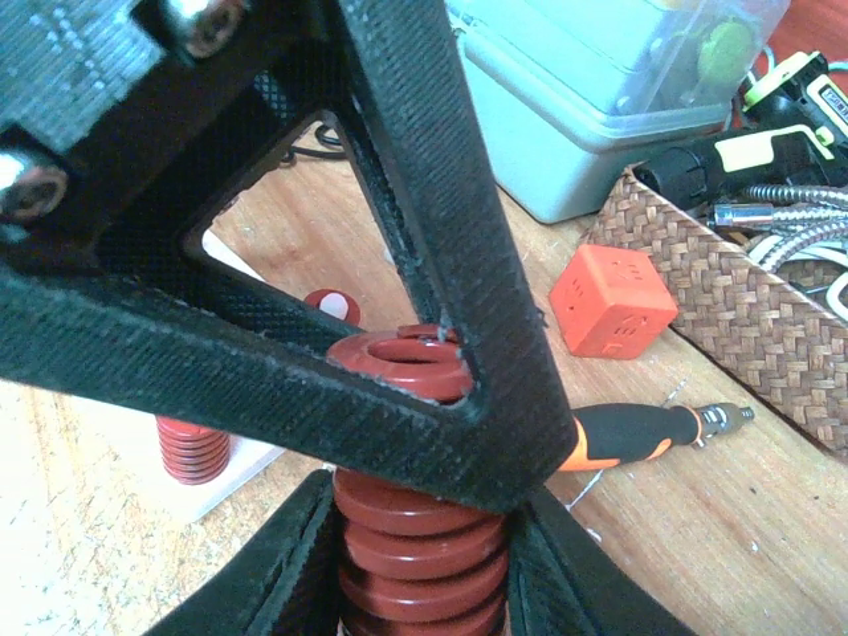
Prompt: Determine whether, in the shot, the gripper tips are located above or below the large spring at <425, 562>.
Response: above

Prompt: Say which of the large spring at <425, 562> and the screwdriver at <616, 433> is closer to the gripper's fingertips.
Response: the large spring

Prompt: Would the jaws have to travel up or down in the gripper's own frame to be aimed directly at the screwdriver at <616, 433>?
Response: down

